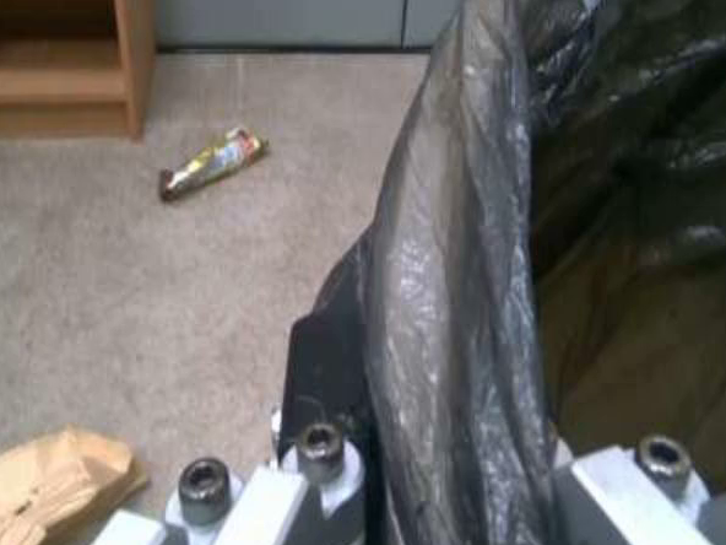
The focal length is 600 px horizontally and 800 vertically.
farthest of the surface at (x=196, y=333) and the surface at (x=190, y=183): The surface at (x=190, y=183)
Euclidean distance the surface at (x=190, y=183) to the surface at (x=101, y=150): 17.9 cm
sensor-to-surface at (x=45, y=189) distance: 88.4 cm
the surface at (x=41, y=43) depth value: 107.0 cm
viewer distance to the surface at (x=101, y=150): 96.7 cm
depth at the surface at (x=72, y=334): 69.8 cm
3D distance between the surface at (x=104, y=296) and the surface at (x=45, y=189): 23.3 cm
